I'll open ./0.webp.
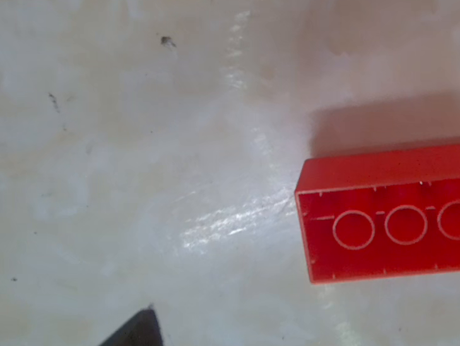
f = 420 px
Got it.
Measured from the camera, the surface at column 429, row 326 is 0.162 metres away.
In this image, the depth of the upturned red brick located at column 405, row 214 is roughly 0.124 metres.
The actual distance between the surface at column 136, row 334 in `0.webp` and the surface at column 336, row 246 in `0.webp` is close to 0.058 metres.
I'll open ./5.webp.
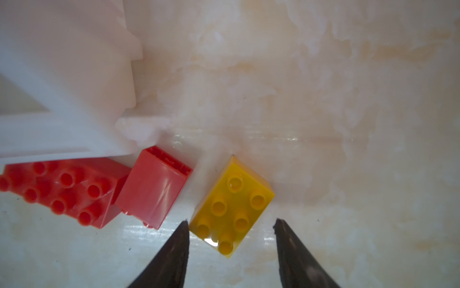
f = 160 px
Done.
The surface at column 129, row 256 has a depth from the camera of 0.121 metres.
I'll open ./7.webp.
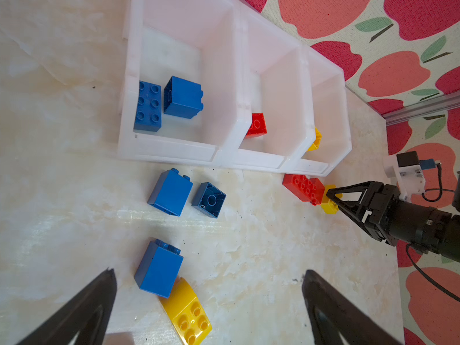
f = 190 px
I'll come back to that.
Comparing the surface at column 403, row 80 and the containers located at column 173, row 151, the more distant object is the surface at column 403, row 80.
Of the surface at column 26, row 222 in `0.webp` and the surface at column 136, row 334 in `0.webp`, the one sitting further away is the surface at column 26, row 222 in `0.webp`.
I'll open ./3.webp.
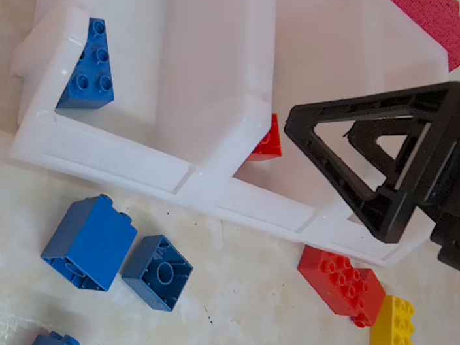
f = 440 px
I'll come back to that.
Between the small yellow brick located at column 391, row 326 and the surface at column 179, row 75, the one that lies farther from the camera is the small yellow brick located at column 391, row 326.
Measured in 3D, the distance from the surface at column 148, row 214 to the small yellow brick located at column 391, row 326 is 0.271 metres.
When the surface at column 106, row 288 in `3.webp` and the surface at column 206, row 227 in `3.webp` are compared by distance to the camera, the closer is the surface at column 106, row 288 in `3.webp`.
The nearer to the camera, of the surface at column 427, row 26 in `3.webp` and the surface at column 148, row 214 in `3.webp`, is the surface at column 148, row 214 in `3.webp`.
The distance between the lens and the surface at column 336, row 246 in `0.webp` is 0.133 metres.
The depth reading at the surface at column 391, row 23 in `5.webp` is 0.104 metres.
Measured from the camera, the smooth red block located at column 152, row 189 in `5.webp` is 0.098 metres away.
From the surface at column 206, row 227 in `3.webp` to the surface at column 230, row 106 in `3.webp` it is 0.099 metres.
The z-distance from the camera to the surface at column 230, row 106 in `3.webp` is 0.262 metres.
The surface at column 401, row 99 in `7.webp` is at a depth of 0.652 metres.
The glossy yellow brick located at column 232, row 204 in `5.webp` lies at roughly 0.096 metres from the camera.
